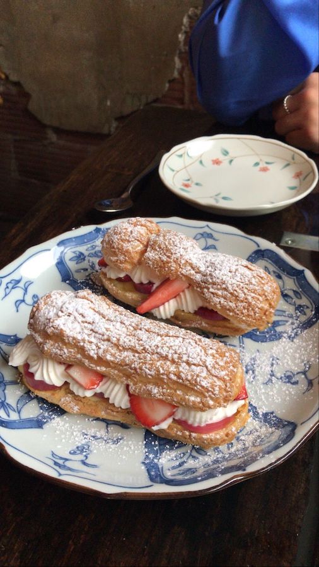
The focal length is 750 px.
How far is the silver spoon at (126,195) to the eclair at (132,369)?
Roughly 243 mm
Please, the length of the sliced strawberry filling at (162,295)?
Roughly 40 mm
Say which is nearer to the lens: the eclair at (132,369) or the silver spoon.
The eclair
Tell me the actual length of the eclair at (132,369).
Roughly 138 mm
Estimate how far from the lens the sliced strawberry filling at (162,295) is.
Roughly 520 mm
